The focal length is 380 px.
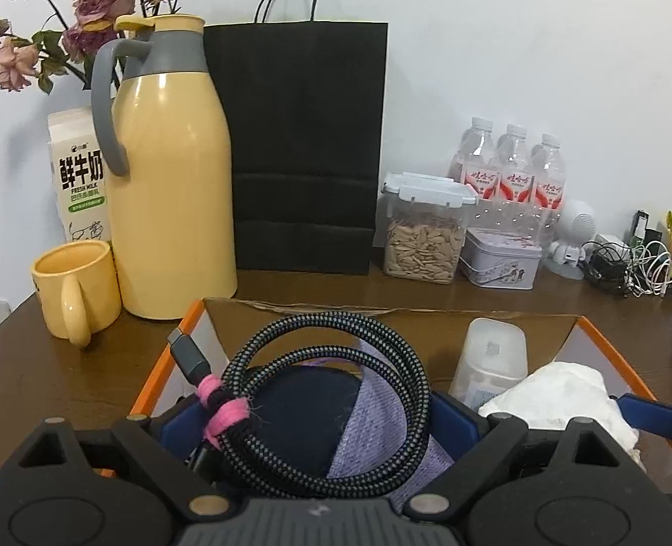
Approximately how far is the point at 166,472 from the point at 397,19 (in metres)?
0.58

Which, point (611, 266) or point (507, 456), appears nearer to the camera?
point (507, 456)

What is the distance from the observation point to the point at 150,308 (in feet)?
1.15

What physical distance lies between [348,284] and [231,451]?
0.36m

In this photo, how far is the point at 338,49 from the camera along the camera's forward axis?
0.38 m

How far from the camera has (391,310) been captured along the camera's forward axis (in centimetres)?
27.4

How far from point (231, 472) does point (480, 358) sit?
6.03 inches

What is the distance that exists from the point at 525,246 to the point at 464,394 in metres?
0.34

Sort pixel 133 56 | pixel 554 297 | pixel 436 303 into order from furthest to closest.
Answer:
1. pixel 554 297
2. pixel 436 303
3. pixel 133 56

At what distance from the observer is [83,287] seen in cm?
29.8

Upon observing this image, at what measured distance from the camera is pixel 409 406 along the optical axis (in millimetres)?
137

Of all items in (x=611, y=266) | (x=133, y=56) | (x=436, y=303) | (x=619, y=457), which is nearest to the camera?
(x=619, y=457)

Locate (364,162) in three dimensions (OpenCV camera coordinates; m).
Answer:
(0.035, -0.133, 0.439)

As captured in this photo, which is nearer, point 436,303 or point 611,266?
point 436,303

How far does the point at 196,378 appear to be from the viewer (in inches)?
5.09

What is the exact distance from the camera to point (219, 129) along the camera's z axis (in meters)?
0.34

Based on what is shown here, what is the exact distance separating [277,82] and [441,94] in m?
0.25

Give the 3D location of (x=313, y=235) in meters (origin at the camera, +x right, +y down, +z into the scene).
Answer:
(-0.028, -0.047, 0.472)

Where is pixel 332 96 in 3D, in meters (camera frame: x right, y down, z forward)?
(-0.002, -0.207, 0.408)

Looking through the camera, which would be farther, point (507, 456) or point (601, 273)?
point (601, 273)

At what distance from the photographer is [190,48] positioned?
0.29 metres

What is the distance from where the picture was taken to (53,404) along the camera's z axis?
23.1 centimetres

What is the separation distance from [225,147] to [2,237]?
0.63 metres
